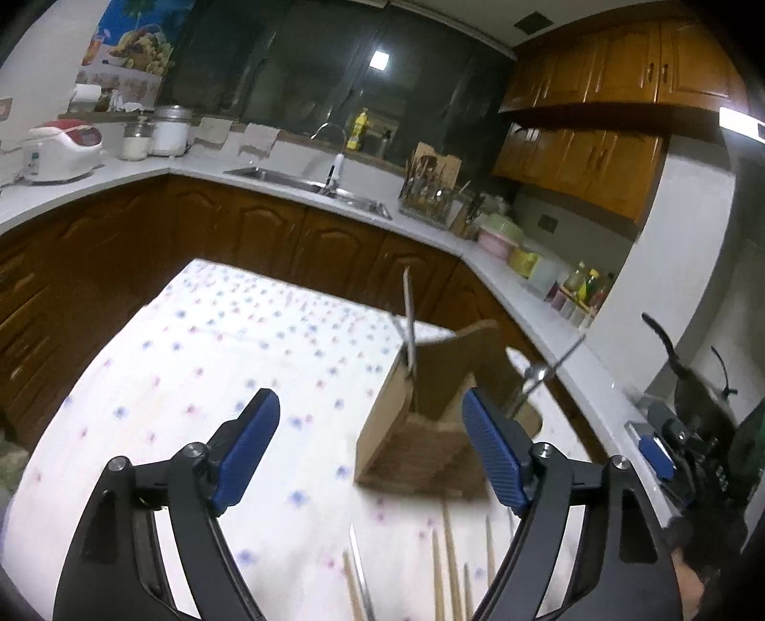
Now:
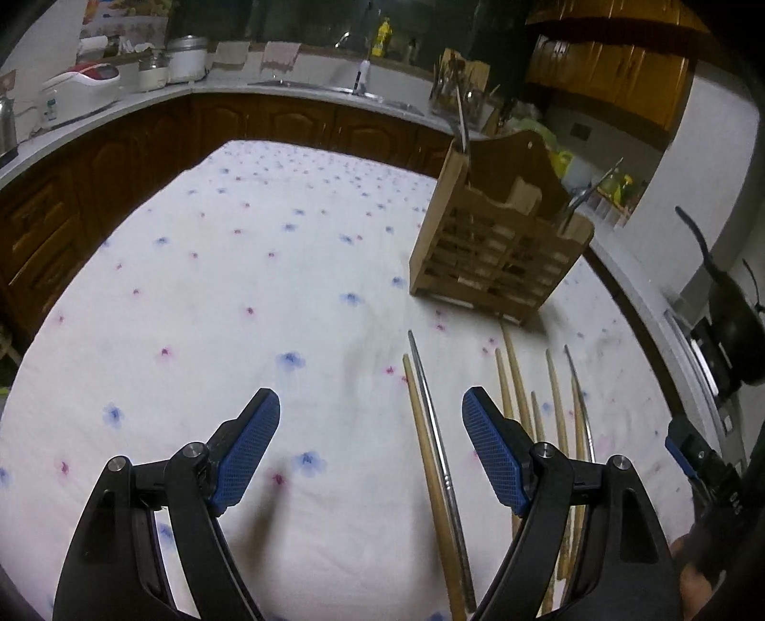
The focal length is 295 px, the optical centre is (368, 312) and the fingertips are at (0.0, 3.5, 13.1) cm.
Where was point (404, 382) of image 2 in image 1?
[343, 573]
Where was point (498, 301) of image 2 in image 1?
[441, 482]
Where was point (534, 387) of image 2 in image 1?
[468, 558]
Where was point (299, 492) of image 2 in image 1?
out of view
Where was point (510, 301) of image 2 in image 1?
[453, 479]
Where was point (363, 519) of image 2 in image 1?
out of view
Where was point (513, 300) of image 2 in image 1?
[456, 478]
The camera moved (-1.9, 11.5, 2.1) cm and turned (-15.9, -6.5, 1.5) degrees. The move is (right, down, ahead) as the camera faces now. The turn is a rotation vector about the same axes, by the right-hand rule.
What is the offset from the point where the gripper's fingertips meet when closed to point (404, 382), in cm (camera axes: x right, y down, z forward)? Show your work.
Same point in image 1: (343, 573)
Lens distortion: too large to triangulate
Depth ≈ 20.9 cm
Right of the camera = (x - centre x) × depth / focal length = (404 - 368) × 20.9 / 295 = 2.6 cm
Down from the camera = (y - centre y) × depth / focal length = (382 - 312) × 20.9 / 295 = 5.0 cm
From the fingertips = (right, down, depth) - fingertips = (2.6, 5.0, 20.9) - (0.0, 3.5, 13.1) = (2.6, 1.5, 7.8) cm
Is that point where the fingertips would close? no
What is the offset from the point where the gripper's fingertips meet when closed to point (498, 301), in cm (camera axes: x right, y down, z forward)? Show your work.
Same point in image 1: (441, 482)
Lens distortion: too large to triangulate
Depth ≈ 27.8 cm
Right of the camera ≈ 13.2 cm
Down from the camera ≈ -1.1 cm
From the fingertips = (right, down, depth) - fingertips = (13.2, -1.1, 27.8) - (0.0, 3.5, 13.1) = (13.2, -4.6, 14.7) cm
Is that point where the fingertips would close? no
